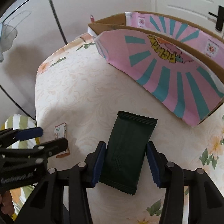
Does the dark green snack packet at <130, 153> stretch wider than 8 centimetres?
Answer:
No.
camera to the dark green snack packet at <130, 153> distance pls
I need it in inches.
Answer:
4.3
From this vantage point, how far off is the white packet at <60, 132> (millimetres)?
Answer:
146
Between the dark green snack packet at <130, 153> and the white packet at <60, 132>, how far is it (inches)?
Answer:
4.6
